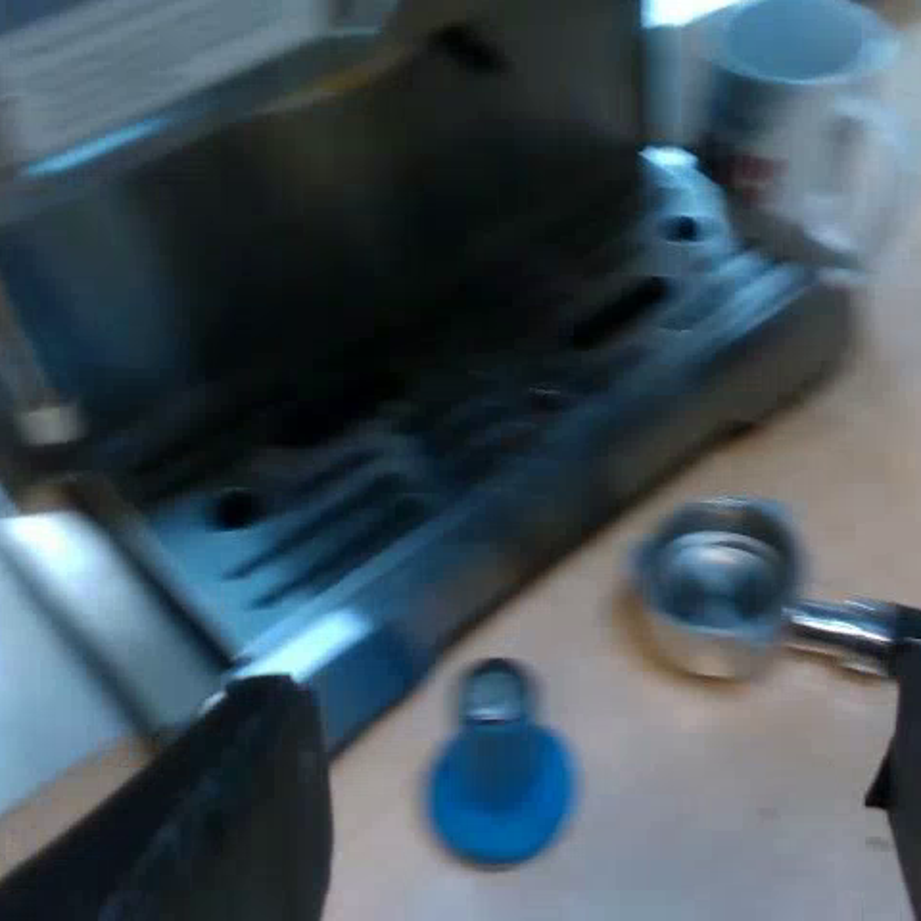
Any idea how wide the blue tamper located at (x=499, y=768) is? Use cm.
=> Maybe 4.7 cm.
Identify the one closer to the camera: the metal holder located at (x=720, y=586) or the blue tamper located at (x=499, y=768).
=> The blue tamper is in front.
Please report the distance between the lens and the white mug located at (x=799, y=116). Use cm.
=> Roughly 51.2 cm from the viewpoint.
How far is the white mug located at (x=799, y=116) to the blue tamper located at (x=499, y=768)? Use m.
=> About 0.320 m apart.
